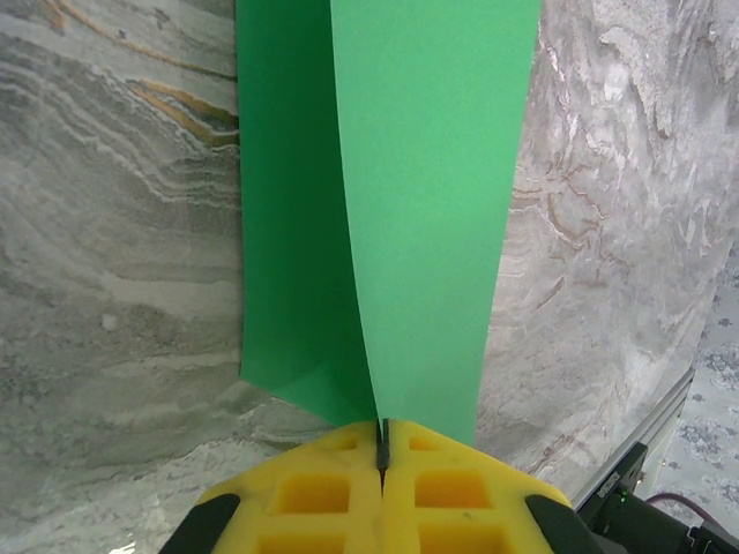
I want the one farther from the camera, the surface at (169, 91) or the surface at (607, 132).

The surface at (607, 132)

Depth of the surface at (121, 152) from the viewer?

2.8 inches

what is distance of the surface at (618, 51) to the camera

7.1 inches

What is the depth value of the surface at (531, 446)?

9.7 inches

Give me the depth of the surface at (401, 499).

2.4 inches

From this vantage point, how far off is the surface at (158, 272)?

3.2 inches

